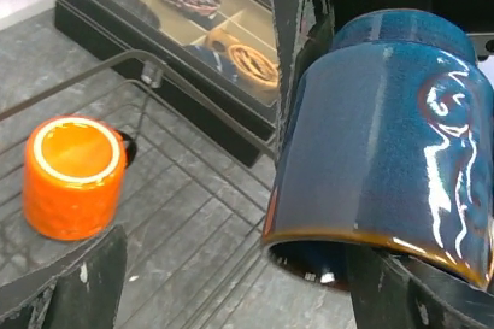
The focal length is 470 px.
Operator check: the dark blue mug left or right of TCP?
Answer:
right
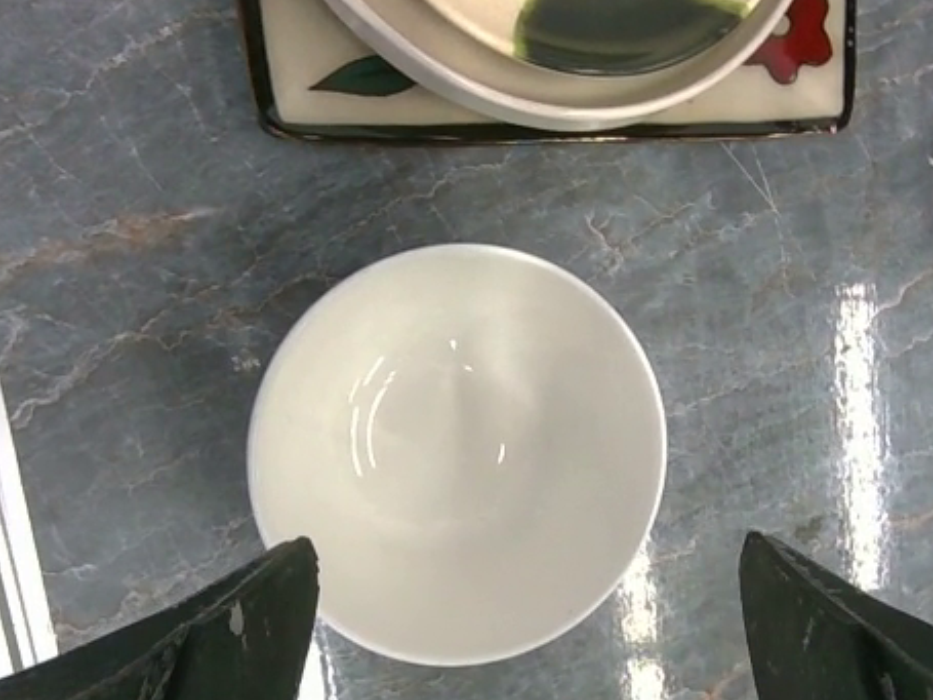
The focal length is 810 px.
Operator check: the white bowl seen at (x=458, y=421) left or right of TCP?
Answer:
left
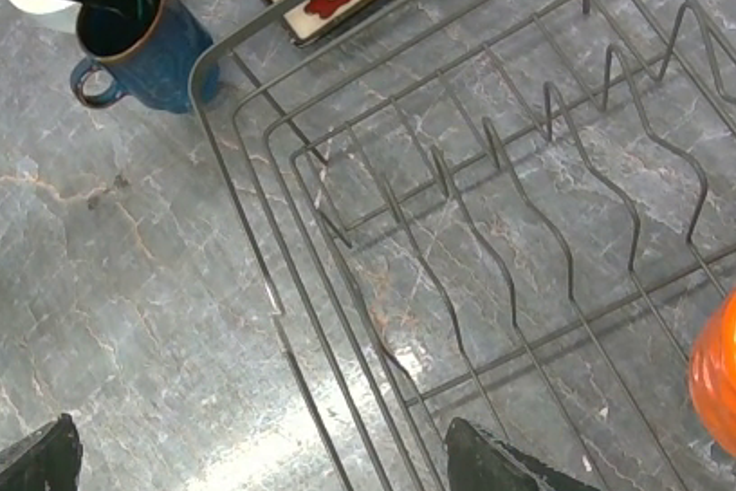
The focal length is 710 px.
Operator check: the dark blue mug left or right of TCP?
Answer:
left
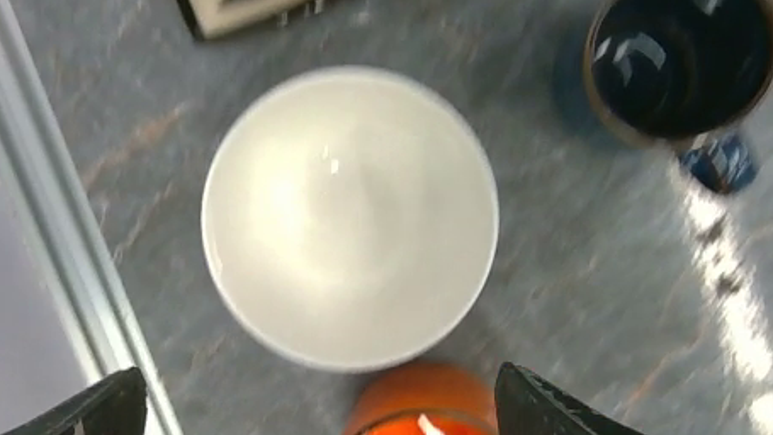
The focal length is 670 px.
Operator check: the dark blue mug left or right of TCP?
Answer:
right
